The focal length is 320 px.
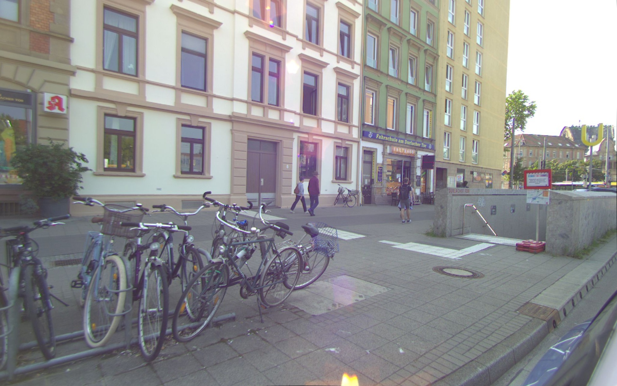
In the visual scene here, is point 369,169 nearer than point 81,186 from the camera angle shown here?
No

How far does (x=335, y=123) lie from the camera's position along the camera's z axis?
1780 centimetres

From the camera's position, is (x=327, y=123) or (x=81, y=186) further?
(x=327, y=123)

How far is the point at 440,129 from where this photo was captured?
25.4 meters

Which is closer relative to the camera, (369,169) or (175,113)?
(175,113)

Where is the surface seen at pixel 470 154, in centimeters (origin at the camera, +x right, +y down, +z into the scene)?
(1527, -308, 2923)

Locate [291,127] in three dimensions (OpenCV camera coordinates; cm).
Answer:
(-61, -287, 1554)

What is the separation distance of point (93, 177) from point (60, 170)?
4.61 ft

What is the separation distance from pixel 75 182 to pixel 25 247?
28.4 ft

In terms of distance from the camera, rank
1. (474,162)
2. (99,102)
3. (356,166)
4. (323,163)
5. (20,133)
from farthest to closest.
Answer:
(474,162) > (356,166) > (323,163) > (20,133) > (99,102)

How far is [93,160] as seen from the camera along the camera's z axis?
10557 millimetres

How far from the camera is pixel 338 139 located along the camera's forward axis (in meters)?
18.1

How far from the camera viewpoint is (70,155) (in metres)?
9.24

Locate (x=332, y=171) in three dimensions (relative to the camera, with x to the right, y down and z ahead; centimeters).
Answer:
(159, -95, 1786)

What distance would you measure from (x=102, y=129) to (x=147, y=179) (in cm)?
212

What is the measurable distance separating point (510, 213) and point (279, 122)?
1010 cm

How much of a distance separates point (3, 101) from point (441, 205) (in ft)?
41.3

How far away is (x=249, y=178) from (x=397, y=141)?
11.4m

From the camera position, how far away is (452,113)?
88.3 ft

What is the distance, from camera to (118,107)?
1092 centimetres

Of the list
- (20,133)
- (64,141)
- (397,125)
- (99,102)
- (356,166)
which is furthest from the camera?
(397,125)

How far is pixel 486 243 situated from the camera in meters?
7.70

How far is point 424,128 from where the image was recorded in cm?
2402
